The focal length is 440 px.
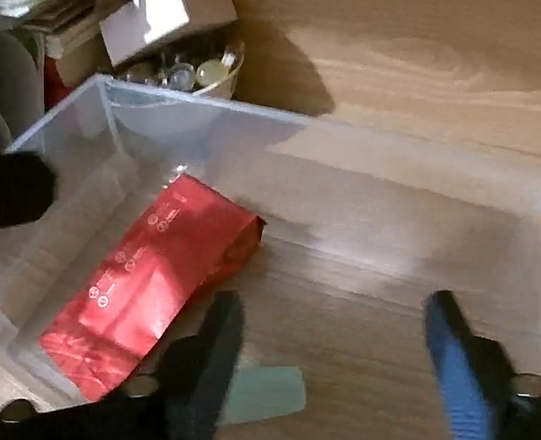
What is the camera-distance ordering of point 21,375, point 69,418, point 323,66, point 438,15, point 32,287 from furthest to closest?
point 323,66 > point 438,15 > point 32,287 > point 21,375 > point 69,418

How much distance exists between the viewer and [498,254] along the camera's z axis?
0.201 m

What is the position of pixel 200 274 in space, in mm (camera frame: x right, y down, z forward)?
(-34, 26, 206)

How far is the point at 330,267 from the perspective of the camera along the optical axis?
0.762 ft

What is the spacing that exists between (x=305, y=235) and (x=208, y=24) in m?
0.153

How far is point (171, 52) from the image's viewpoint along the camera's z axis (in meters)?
0.282

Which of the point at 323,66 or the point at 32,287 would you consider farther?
the point at 323,66

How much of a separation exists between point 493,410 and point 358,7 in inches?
10.62

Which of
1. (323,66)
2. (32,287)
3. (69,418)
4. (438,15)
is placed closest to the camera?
(69,418)

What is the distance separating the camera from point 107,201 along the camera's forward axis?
26.9 cm

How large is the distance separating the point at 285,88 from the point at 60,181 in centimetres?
18.6

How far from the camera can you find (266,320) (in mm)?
213

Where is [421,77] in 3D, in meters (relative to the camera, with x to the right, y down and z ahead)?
(0.105, -0.101, 0.284)

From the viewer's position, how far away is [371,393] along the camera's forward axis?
182 mm

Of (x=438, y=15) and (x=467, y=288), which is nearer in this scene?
(x=467, y=288)

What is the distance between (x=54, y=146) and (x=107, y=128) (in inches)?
1.76

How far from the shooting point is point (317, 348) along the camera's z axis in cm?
20.1

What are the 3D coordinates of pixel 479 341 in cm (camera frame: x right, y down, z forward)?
(4.8, 2.9, 9.1)

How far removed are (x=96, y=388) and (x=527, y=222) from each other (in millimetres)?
216

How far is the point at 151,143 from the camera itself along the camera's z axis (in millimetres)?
258

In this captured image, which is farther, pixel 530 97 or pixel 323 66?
pixel 323 66

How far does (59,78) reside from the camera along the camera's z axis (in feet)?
0.913

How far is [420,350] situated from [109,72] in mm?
271
